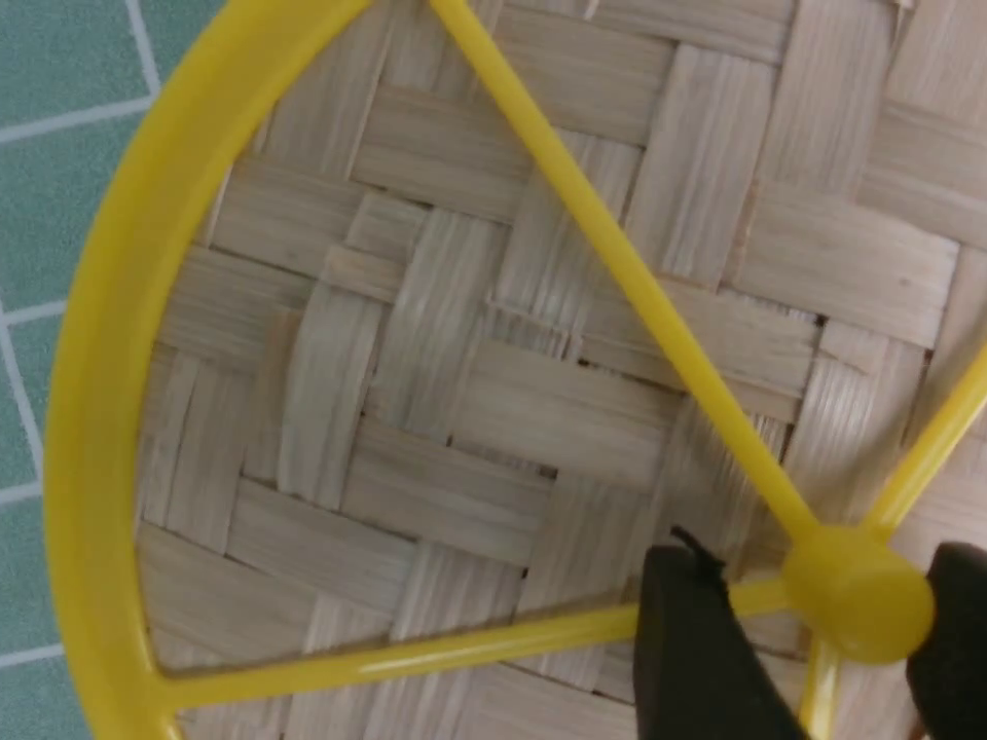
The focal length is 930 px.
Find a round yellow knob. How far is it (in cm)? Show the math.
Position in the image: (860, 592)
Edges: (793, 545), (921, 642)
Apparent span = √((921 - 793)² + (642 - 545)²) = 161 px
Actual span ≈ 1.9 cm
Depth = focal length · actual span / apparent span = 930 · 1.9 / 161 = 11.0 cm
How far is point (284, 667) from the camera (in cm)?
14.3
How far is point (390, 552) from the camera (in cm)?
14.1
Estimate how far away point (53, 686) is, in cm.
23.2
